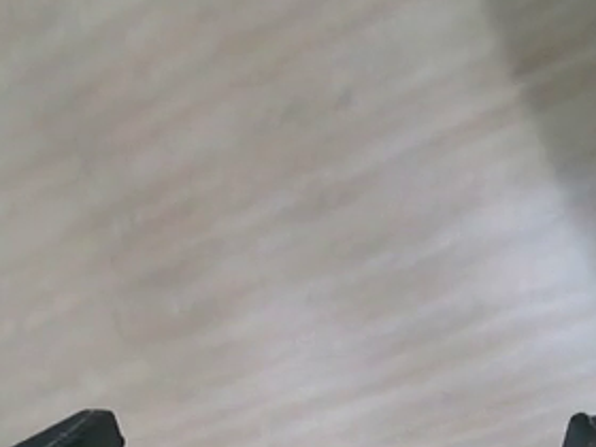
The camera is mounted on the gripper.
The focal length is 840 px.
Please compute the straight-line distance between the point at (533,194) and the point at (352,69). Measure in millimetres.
Looks like 100 mm.
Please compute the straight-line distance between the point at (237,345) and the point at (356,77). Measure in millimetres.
Looks like 150 mm.
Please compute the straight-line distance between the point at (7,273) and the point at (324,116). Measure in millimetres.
Looks like 204 mm.
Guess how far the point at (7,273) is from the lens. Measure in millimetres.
Approximately 473 mm.
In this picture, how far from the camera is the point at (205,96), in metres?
0.415 m.
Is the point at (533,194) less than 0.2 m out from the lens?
nope
